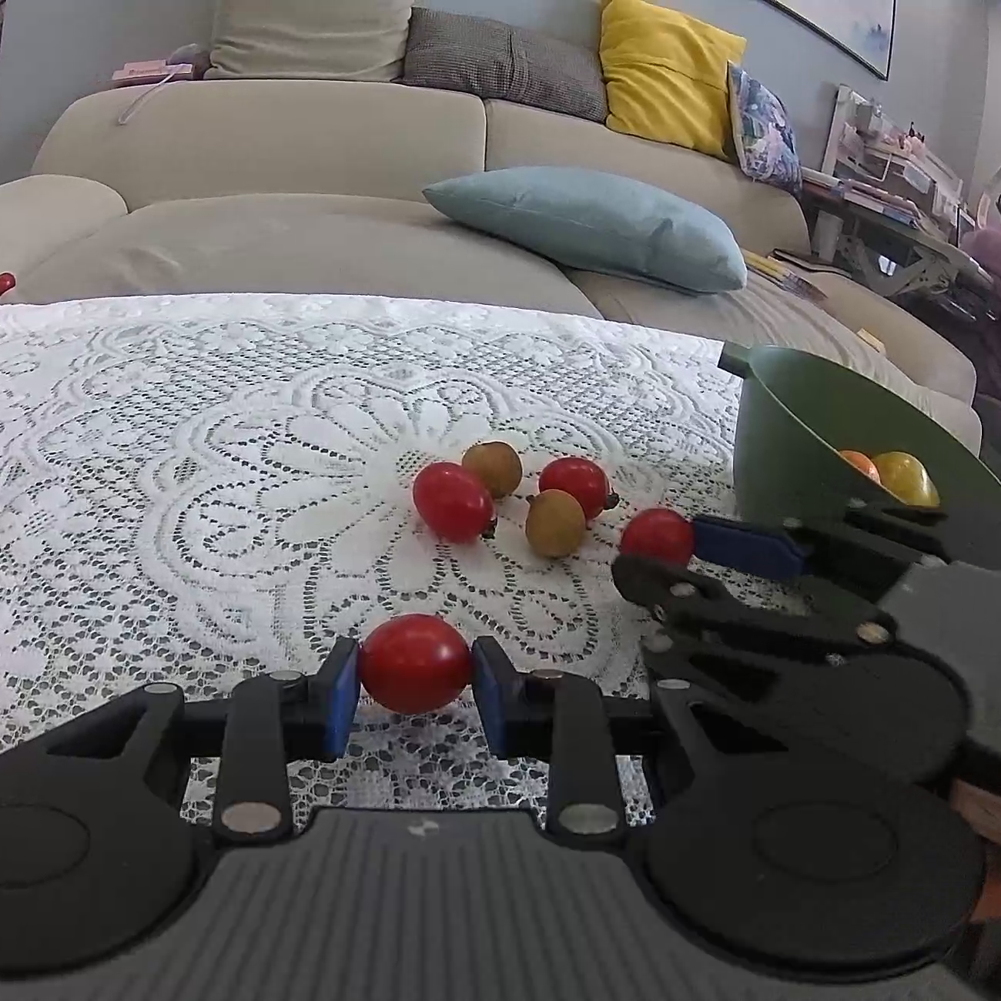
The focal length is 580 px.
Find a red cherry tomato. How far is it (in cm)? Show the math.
Pixel: (414, 661)
Opposite edges: (415, 614), (415, 714)
Apparent span = 714 - 614 = 100 px
True span ≈ 2.7 cm
Distance from the camera = focal length · true span / apparent span = 580 · 2.7 / 100 = 15.7 cm
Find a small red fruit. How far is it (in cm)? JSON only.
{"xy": [4, 284], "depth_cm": 52.3}
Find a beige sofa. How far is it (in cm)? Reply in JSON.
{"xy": [281, 161], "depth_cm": 98.2}
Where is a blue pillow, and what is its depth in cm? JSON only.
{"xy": [587, 219], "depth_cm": 66.3}
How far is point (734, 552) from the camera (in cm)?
18.8
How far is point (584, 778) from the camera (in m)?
0.069
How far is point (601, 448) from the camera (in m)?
0.321
